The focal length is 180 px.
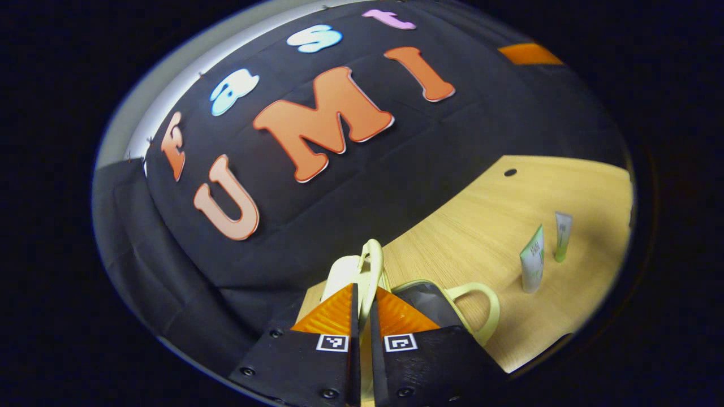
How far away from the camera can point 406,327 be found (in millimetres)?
72

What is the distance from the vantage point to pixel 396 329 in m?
0.071

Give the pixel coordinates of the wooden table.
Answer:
(509, 197)
